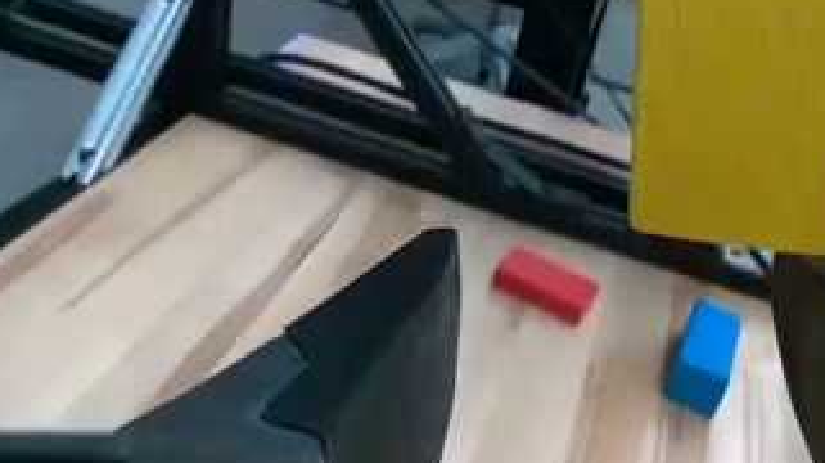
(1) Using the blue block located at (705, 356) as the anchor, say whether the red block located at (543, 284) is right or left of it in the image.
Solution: Left.
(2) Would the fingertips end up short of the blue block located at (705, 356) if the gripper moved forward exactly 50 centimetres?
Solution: No.
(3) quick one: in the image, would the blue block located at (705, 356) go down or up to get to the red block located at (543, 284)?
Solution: Up.
